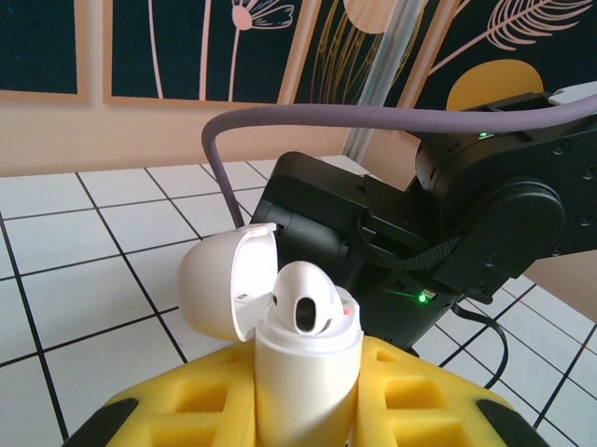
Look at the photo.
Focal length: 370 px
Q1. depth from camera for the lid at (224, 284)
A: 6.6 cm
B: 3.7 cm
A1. A

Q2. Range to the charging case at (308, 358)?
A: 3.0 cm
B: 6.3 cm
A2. B

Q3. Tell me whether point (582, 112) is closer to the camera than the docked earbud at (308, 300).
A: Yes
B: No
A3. B

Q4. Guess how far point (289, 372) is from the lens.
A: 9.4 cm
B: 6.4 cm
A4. B

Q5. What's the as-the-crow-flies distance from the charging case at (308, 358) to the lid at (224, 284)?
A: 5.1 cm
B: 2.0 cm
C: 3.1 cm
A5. B

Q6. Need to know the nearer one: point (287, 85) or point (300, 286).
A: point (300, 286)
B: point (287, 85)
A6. A

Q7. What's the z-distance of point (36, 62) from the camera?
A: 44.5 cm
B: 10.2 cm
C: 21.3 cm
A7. A

